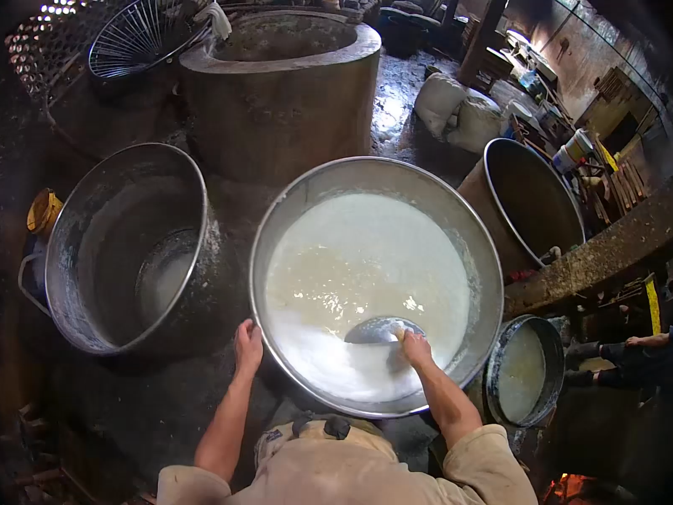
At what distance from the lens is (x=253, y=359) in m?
0.464

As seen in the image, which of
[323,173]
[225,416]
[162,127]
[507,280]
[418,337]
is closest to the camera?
[225,416]

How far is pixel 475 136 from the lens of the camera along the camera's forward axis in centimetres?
175.3

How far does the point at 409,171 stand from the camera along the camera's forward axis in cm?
85.4

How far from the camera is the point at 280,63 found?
2.731 feet

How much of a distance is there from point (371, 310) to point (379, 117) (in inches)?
72.58

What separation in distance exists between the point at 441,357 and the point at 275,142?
117.5cm

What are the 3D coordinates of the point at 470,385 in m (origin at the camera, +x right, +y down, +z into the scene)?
(0.452, 0.435, 0.695)

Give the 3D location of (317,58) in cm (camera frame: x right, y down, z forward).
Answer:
(-6.7, -82.4, 87.7)

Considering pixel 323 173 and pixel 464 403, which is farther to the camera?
pixel 323 173

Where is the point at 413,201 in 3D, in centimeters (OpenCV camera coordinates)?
(29.6, -19.5, 95.3)

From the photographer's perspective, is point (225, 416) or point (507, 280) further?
point (507, 280)

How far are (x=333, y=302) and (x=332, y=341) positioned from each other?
0.127 metres

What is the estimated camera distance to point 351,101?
1227 mm

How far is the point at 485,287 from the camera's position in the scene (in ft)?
2.544

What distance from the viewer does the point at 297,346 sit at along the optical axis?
30.62 inches

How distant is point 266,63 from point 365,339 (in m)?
1.111

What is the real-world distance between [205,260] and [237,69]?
2.514 feet

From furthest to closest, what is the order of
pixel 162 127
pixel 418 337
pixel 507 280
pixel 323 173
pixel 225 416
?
pixel 162 127, pixel 507 280, pixel 323 173, pixel 418 337, pixel 225 416

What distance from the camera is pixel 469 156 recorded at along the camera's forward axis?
2305 millimetres

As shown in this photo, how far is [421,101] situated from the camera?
6.759ft

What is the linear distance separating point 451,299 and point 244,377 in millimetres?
730

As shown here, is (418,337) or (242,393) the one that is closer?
(242,393)
